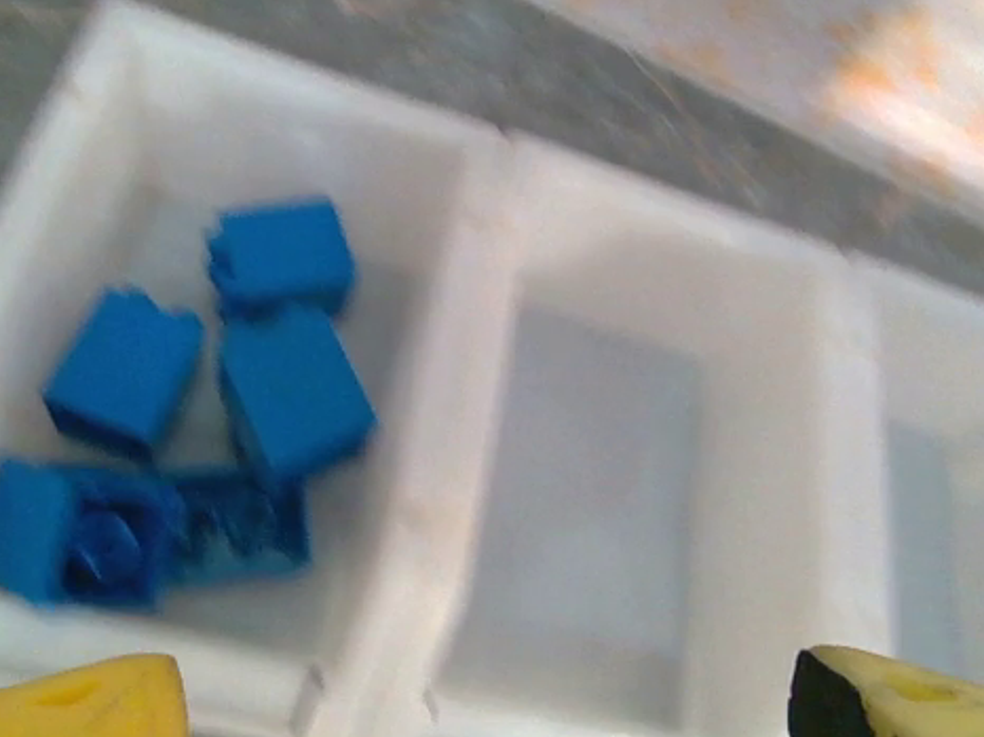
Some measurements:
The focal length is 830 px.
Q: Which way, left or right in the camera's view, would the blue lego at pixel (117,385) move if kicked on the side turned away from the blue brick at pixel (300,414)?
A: right
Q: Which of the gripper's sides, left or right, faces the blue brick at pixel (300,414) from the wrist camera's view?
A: left
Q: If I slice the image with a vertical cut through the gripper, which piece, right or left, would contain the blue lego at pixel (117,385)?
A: left
